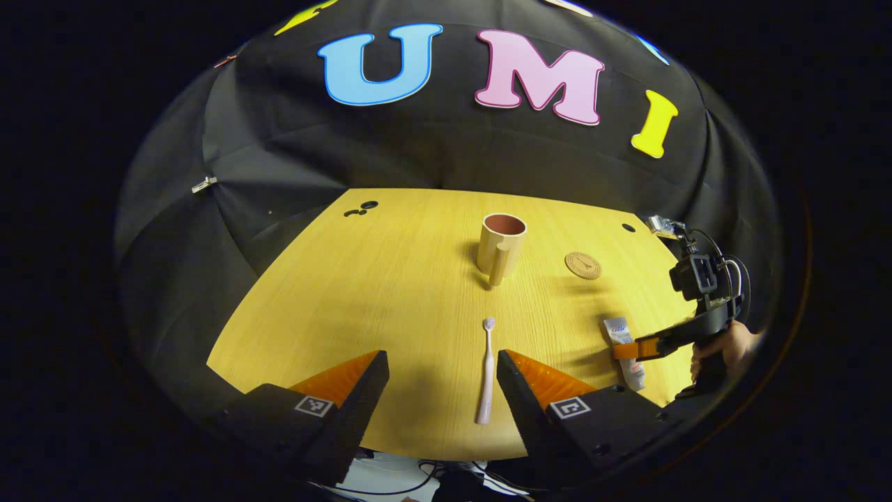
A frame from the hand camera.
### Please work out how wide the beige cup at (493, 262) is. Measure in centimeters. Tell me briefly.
The beige cup at (493, 262): about 7.1 cm.

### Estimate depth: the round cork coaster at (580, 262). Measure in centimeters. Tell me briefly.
Approximately 42.5 cm.

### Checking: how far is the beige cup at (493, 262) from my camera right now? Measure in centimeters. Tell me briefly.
33.4 cm.

